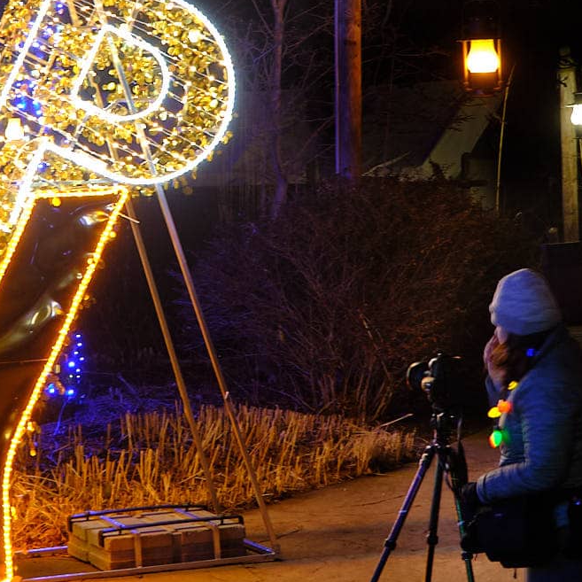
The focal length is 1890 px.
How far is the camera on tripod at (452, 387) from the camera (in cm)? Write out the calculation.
Edges: (406, 383), (485, 383)
True span ≈ 24.3 cm
Span in the image = 485 - 406 = 79 px
Distance = focal length * true span / span in the image = 1890 * 24.3 / 79 = 581.4 cm
